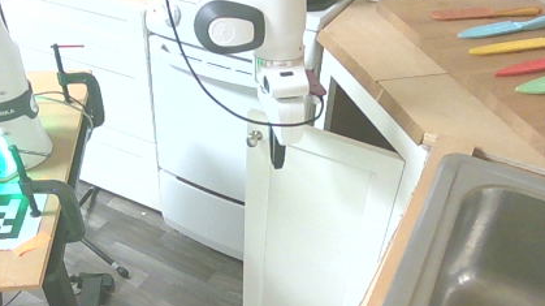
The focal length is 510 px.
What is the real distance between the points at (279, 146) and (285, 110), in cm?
13.4
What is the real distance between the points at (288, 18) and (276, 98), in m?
0.122
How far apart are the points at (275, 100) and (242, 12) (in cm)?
14.3
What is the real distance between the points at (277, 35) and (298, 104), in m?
0.112
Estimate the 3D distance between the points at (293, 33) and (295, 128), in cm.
14.8
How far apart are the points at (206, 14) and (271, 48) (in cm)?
11.5
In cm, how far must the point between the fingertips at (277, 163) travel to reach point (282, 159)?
2.0
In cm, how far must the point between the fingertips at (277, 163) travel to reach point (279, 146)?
4.9
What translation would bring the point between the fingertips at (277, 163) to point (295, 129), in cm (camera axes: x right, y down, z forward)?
2.3, -5.3, -14.6
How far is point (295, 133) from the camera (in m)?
0.822
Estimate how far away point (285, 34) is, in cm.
79.3
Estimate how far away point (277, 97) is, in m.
0.801
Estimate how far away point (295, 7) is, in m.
0.777
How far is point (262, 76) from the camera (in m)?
0.830
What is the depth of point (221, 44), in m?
0.783
